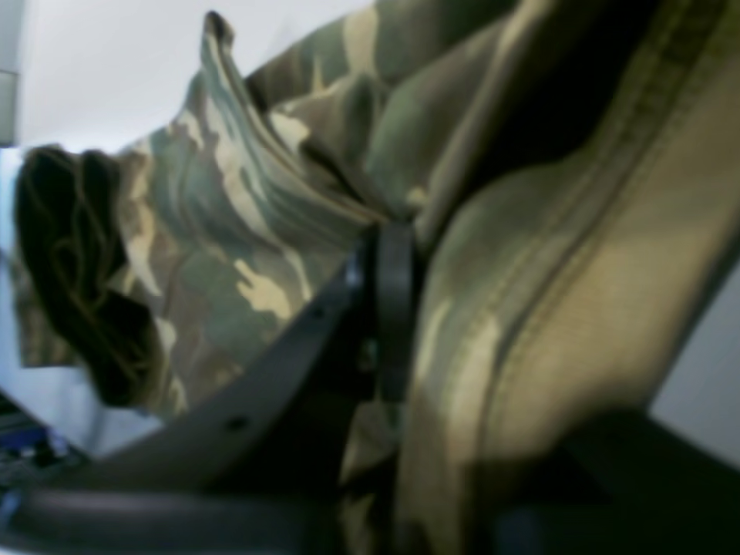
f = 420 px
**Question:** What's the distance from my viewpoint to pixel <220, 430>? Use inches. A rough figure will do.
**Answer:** ~2in

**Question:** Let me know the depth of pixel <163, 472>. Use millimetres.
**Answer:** ~51mm

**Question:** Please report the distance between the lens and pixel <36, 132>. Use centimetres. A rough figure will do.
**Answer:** ~52cm

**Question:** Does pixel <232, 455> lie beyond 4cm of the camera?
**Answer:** yes

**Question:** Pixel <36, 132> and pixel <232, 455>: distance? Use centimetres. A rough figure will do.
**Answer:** ~62cm

